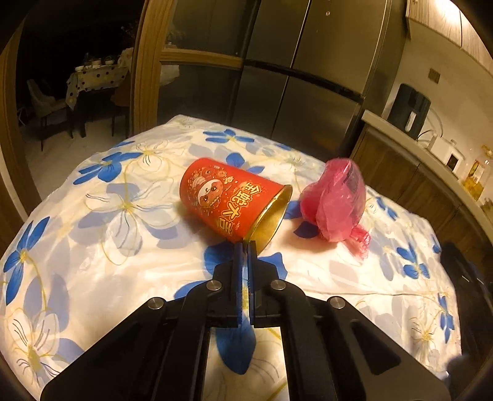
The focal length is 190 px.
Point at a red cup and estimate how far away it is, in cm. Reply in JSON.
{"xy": [230, 199], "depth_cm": 13.3}
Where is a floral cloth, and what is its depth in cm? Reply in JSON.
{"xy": [123, 262], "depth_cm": 12.2}
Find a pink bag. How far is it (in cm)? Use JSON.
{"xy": [336, 200], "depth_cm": 15.3}
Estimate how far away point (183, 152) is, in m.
0.270
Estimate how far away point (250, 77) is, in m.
0.912
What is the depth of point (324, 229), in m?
0.168
